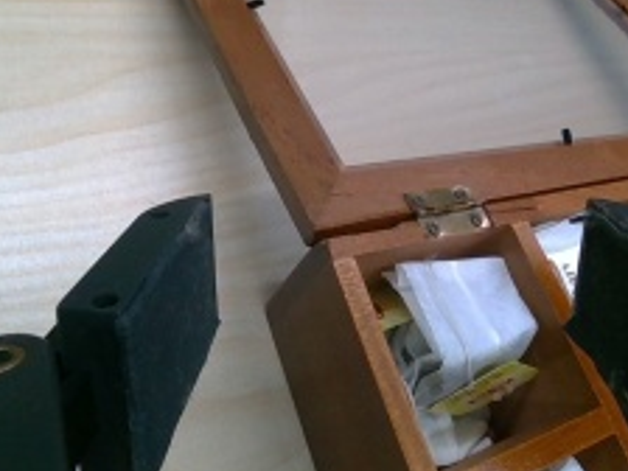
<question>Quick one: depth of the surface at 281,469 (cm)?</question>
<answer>17.5cm</answer>
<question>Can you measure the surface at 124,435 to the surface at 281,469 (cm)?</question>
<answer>11.0cm</answer>
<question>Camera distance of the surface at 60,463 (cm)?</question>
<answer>5.4cm</answer>
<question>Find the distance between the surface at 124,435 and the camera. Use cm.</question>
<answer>7.4cm</answer>
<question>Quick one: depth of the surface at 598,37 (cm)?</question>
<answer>35.0cm</answer>
